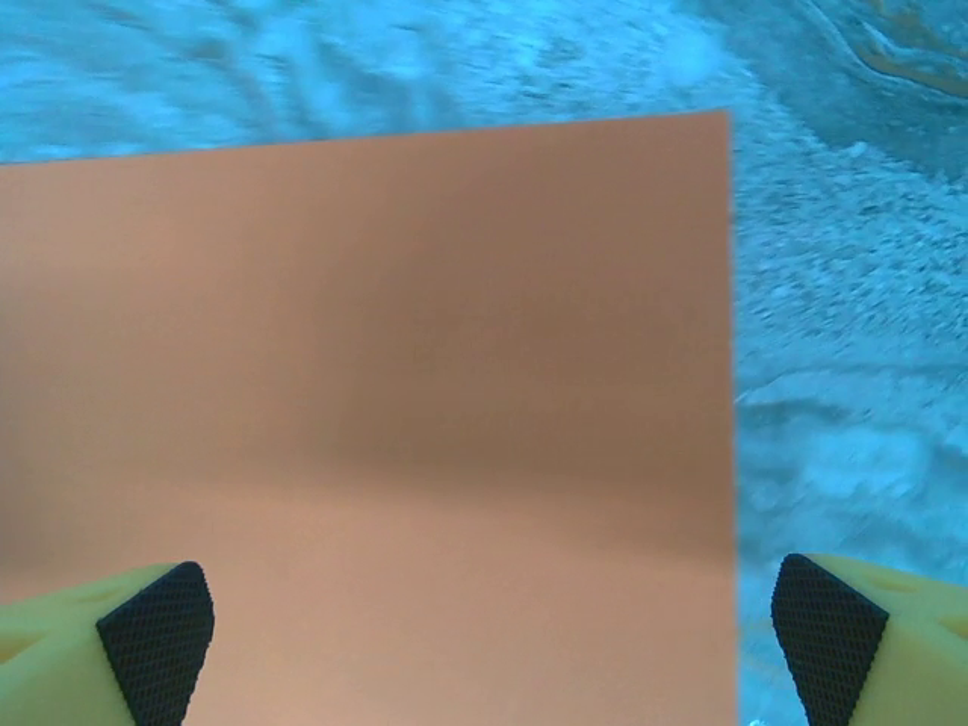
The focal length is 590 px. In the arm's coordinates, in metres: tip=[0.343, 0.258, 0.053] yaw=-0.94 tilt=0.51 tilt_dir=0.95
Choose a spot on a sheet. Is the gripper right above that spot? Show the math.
Sheet: at (377, 409)
Going straight down, the gripper lands at: (522, 528)
Error right in the image ~ -0.034 m
Error up in the image ~ 0.027 m
Image right, in the arm's axes = (cos(yaw), sin(yaw)) = (cos(-0.94), sin(-0.94)) = (0.590, -0.808)
Image up, in the arm's axes = (-sin(yaw), cos(yaw)) = (0.808, 0.590)
Move = error right * image right + error up * image up = -0.034 * (0.590, -0.808) + 0.027 * (0.808, 0.590) = (0.002, 0.043) m
Goal = tip + move = (0.343, 0.258) + (0.002, 0.043) = (0.345, 0.301) m
Length of the move = sqrt(0.002**2 + 0.043**2) = 0.043 m
Lined up (within 0.02 m)? 0.043 >= 0.02, so no
